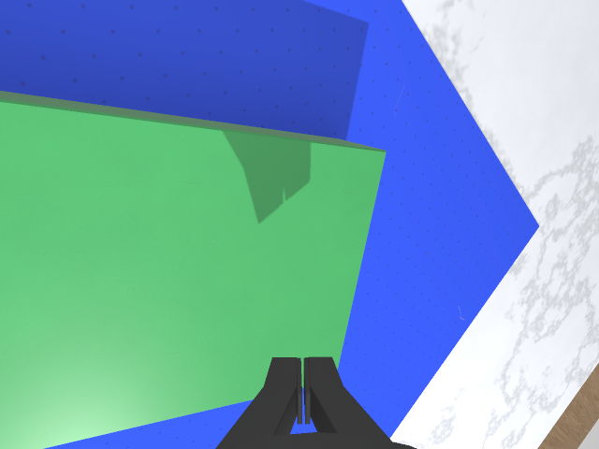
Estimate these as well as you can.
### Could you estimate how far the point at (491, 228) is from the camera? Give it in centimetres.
Maybe 32.3 centimetres.

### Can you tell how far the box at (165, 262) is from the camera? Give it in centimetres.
15.4 centimetres, roughly.

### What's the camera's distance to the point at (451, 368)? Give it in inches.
14.3 inches, roughly.

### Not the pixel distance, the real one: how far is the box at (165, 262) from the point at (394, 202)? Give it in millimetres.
Looks like 160 millimetres.

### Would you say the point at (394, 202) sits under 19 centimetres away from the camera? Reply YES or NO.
NO

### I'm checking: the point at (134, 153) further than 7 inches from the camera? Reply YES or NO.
NO

